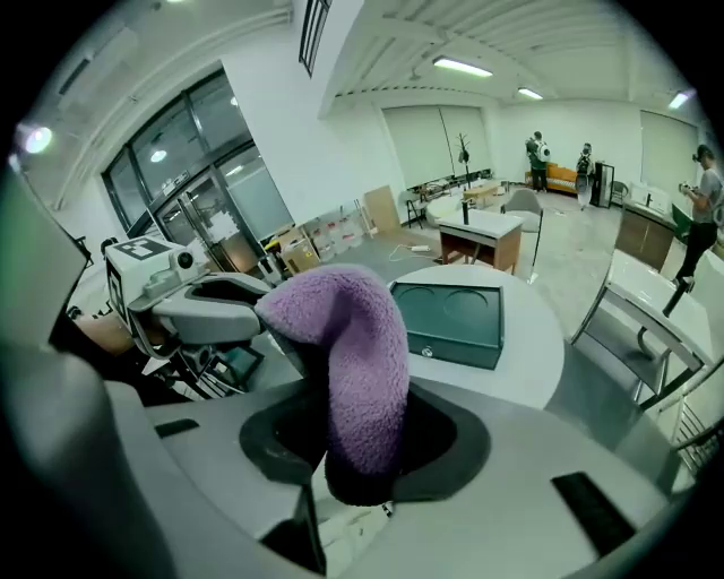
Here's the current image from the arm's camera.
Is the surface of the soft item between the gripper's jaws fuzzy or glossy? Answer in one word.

Fuzzy

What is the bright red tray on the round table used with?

The tray is dark green, not red.

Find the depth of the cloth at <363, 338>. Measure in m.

0.07

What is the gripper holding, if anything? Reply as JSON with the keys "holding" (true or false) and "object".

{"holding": true, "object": "fuzzy purple cloth-like item"}

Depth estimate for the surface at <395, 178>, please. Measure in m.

3.20

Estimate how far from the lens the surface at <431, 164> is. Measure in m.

3.43

